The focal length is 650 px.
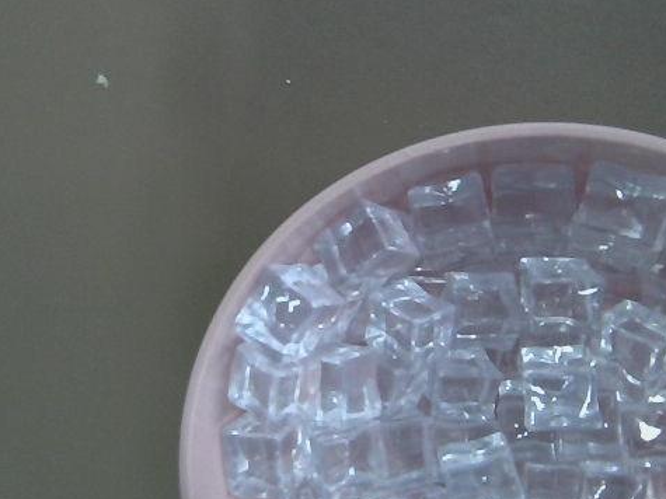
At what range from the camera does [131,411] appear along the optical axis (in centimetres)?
30.5

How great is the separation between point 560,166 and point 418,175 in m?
0.04

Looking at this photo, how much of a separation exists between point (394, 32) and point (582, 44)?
2.91 inches

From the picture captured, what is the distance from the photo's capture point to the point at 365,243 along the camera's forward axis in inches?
8.03

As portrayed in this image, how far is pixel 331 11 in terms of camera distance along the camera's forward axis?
0.27 meters

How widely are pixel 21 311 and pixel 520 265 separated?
0.23 metres

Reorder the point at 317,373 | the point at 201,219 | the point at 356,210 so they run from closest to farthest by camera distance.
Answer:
the point at 356,210, the point at 317,373, the point at 201,219

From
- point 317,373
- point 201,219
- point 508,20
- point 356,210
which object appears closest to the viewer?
point 356,210

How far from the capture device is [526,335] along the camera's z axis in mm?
227

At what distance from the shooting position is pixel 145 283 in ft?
0.97

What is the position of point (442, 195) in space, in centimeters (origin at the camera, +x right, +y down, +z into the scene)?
(3.4, -1.7, 20.2)

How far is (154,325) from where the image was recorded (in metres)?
0.30

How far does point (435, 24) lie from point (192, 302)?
159mm

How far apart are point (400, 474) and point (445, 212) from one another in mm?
94

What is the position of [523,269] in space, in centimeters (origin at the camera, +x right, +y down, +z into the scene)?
(6.3, 0.7, 21.5)

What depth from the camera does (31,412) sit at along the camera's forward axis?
31.3 cm

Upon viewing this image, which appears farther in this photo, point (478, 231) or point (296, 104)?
point (296, 104)

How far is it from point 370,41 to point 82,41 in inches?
5.10

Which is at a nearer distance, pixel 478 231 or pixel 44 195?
pixel 478 231

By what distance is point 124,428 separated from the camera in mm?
307

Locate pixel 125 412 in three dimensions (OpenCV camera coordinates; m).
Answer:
(-0.098, 0.077, 0.305)

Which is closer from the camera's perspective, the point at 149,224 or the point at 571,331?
the point at 571,331

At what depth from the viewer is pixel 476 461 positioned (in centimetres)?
22.9
